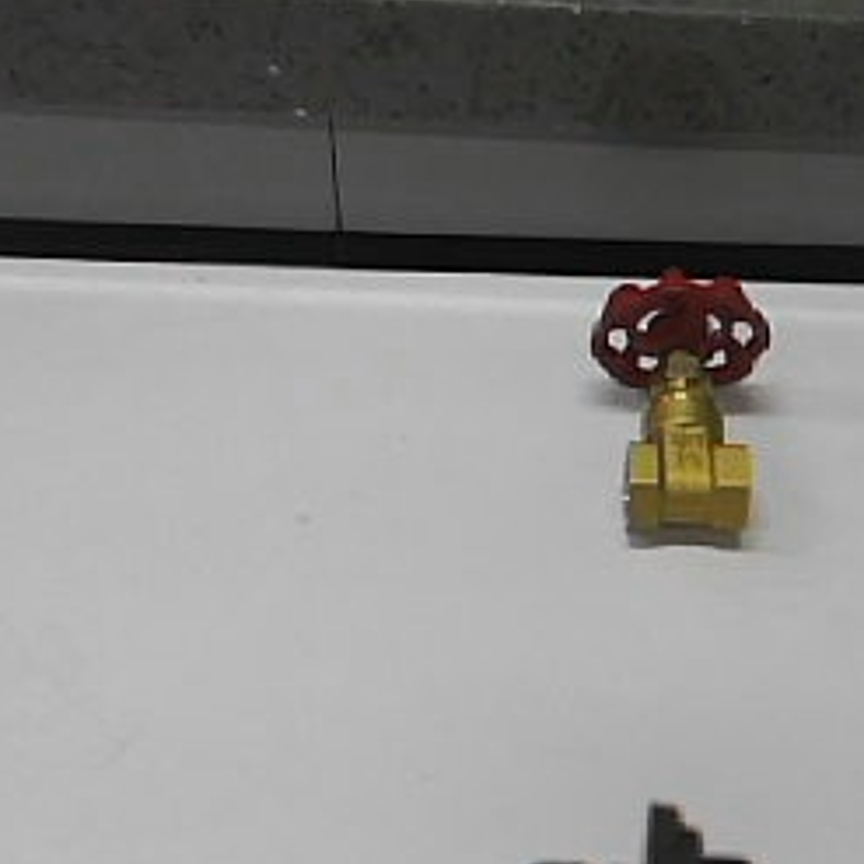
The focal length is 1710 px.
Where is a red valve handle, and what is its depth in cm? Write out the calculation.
Position in the image: (680, 316)
Edge pixels: (595, 331), (766, 324)
Apparent span = √((766 − 595)² + (331 − 324)²) = 171 px
True span ≈ 5.0 cm
Depth = focal length × true span / apparent span = 1710 × 5.0 / 171 = 50.0 cm
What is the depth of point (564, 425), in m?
0.511
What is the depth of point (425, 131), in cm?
52.7
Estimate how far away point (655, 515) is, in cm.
47.3
